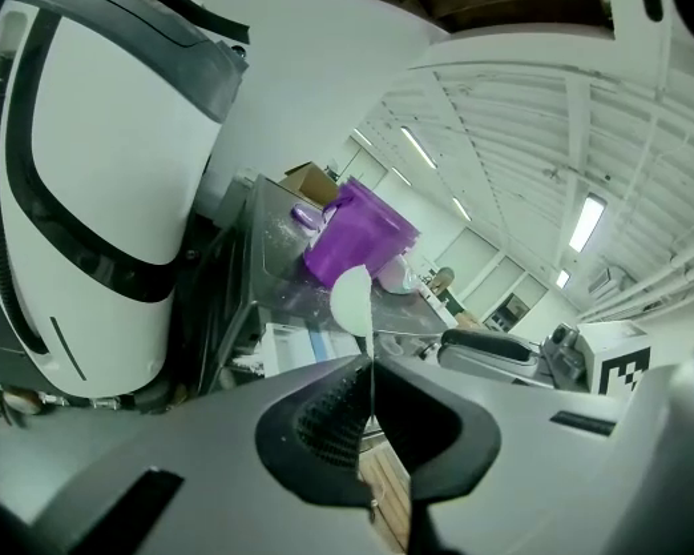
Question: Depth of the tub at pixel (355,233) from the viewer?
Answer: I'd estimate 29.2 cm.

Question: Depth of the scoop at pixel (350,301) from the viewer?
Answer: I'd estimate 13.7 cm.

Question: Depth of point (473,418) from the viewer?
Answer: I'd estimate 5.1 cm.

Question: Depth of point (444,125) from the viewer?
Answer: I'd estimate 226.6 cm.

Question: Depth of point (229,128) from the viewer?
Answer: I'd estimate 101.8 cm.

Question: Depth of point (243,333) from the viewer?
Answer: I'd estimate 24.5 cm.

